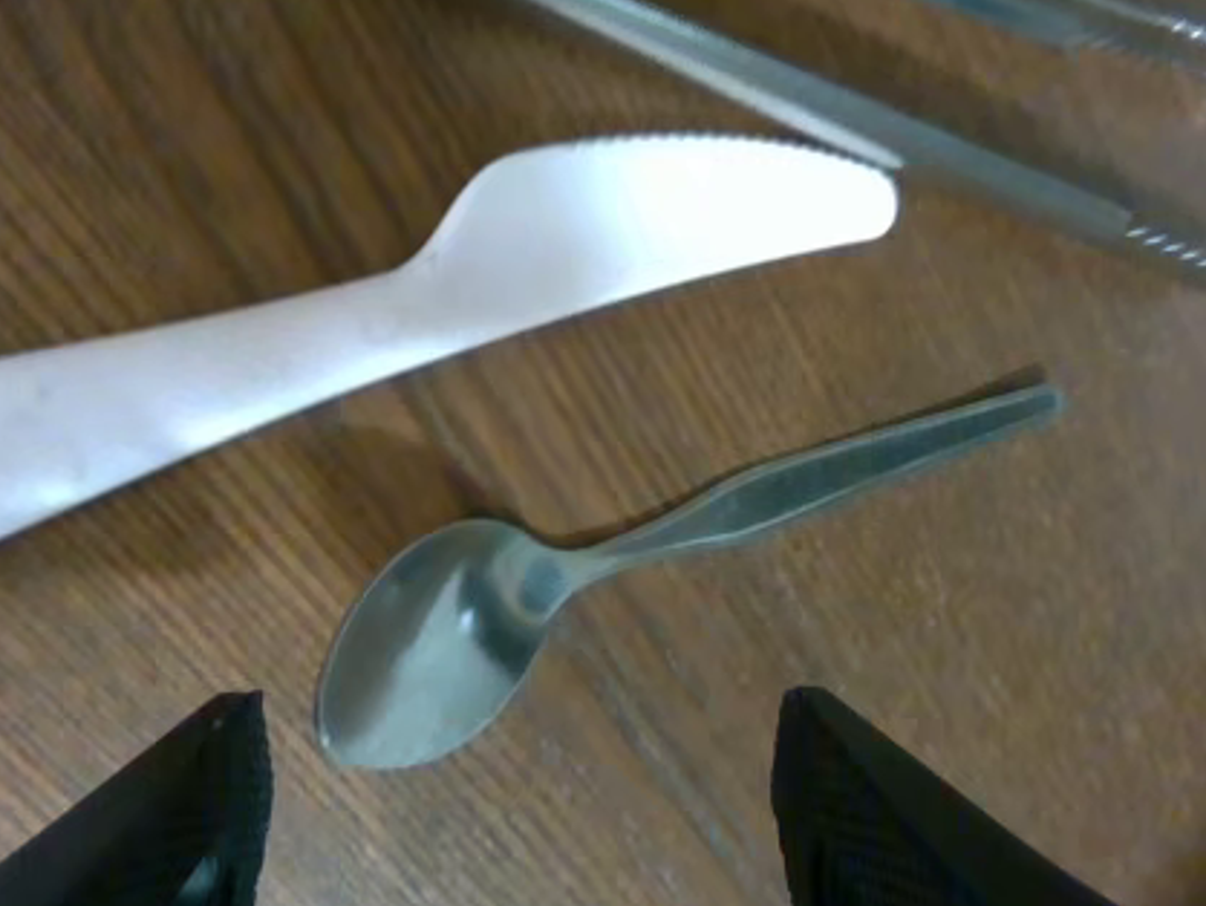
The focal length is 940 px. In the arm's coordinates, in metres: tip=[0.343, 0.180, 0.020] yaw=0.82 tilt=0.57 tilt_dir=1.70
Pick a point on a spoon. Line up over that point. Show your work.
Spoon: at (445, 633)
Going straight down, the gripper lands at: (432, 659)
Offset right in the picture ≈ 0.002 m
Offset up in the picture ≈ 0.003 m
Picture right, in the arm's axes = (cos(yaw), sin(yaw)) = (cos(0.82), sin(0.82)) = (0.682, 0.731)
Picture up, in the arm's axes = (-sin(yaw), cos(yaw)) = (-0.731, 0.682)
Move = offset right × picture right + offset up × picture up = 0.002 × (0.682, 0.731) + 0.003 × (-0.731, 0.682) = (-0.001, 0.004) m
Target = tip + move = (0.343, 0.180) + (-0.001, 0.004) = (0.342, 0.184) m
Distance to move = √((-0.001)² + 0.004²) = 0.004 m
Already lined up (within 0.02 m)? 0.004 < 0.02, so yes
